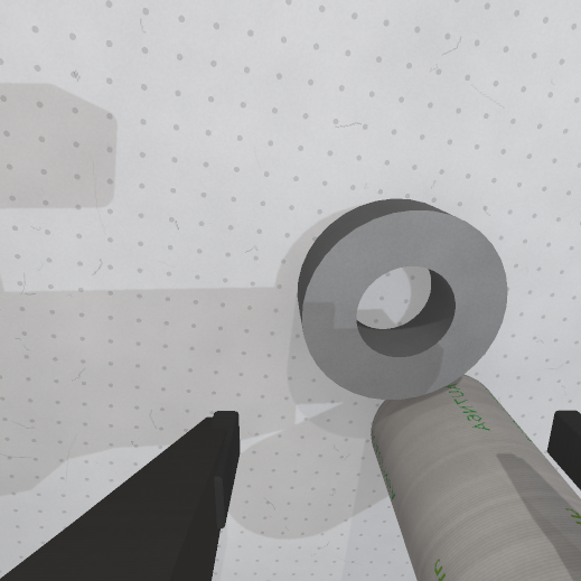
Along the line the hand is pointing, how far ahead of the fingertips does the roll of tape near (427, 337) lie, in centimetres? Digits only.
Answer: 4.3
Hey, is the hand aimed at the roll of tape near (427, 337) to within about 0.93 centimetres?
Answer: no
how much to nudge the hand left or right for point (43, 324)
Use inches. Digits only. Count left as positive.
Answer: 4.3
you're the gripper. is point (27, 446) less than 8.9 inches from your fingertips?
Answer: yes
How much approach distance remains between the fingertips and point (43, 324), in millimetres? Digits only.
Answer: 46
